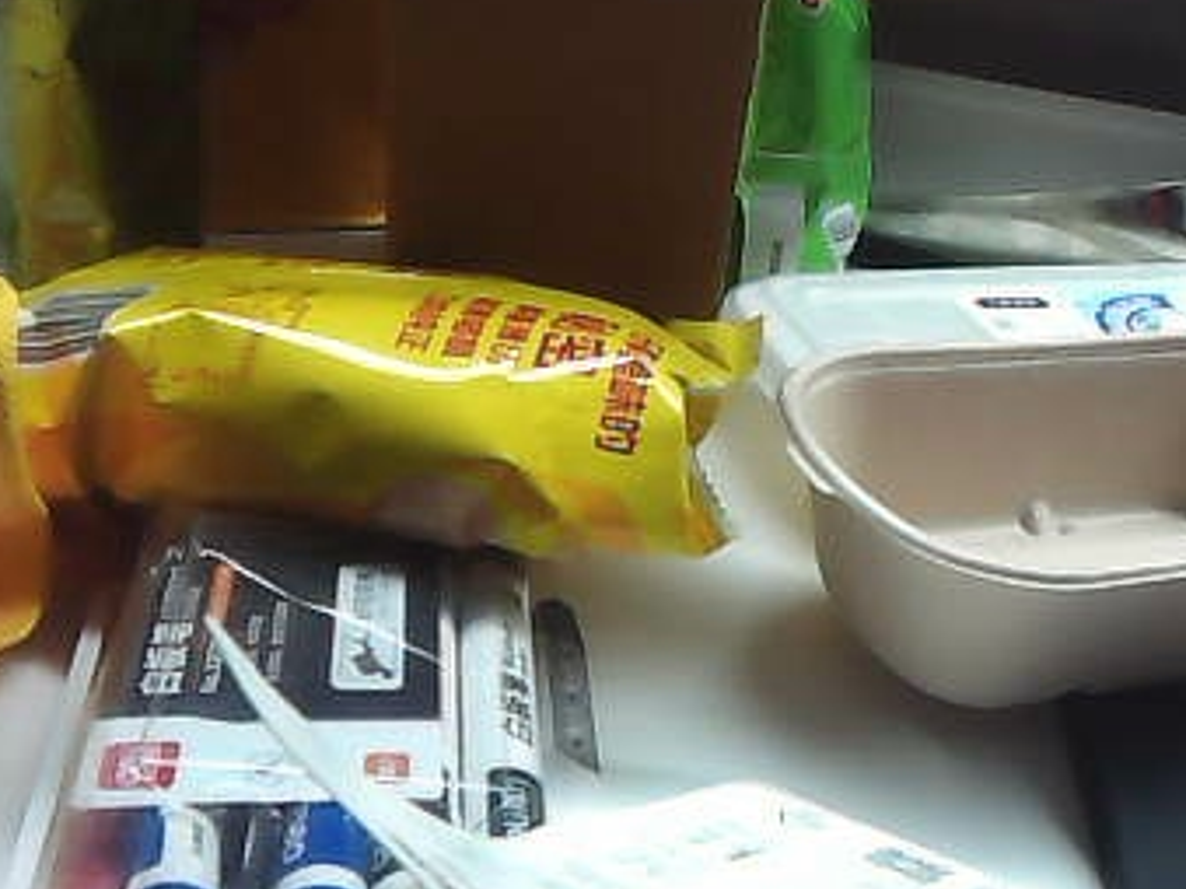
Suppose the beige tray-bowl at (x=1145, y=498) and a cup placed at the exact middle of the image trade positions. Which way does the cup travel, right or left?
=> right
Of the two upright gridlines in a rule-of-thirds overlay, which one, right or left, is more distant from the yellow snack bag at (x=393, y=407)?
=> right
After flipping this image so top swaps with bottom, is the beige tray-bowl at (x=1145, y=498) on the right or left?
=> right
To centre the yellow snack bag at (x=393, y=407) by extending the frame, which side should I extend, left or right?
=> left
